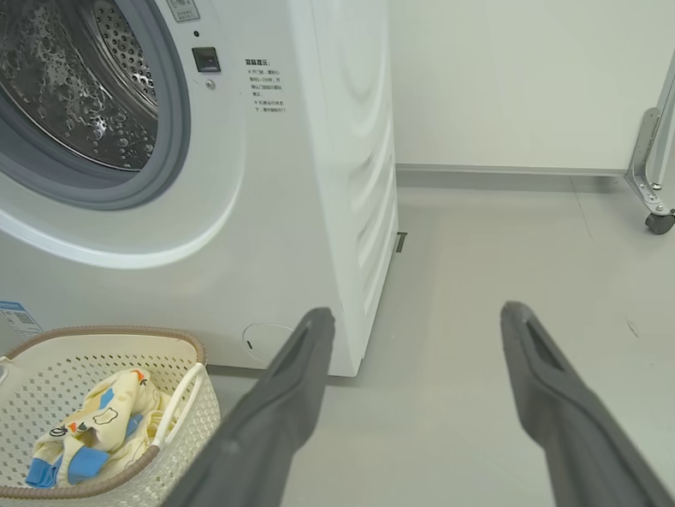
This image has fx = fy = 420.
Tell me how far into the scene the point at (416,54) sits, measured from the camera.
It's about 36.1 in away.
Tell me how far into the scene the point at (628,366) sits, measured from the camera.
It's about 23.3 in away.
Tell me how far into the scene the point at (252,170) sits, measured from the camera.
It's about 17.8 in away.
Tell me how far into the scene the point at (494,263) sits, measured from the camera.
It's about 33.0 in away.
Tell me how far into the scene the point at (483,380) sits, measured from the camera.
It's about 24.4 in away.
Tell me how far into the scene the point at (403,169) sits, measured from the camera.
It's about 42.5 in away.
